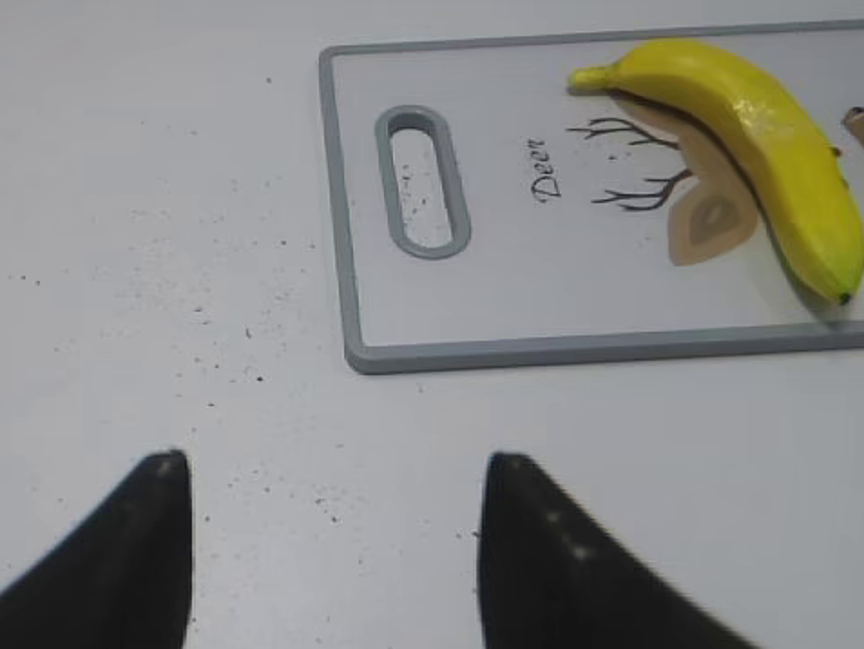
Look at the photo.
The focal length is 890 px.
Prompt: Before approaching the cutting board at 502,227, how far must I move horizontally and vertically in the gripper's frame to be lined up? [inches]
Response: right by 3.3in, then down by 2.0in

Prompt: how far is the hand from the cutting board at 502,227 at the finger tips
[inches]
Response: 12.8in

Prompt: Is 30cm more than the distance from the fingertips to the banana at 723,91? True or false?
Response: false

